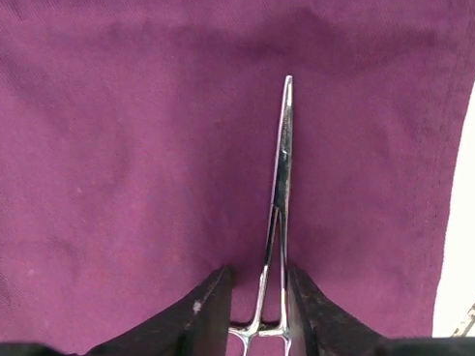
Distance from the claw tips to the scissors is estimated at 24 millimetres.
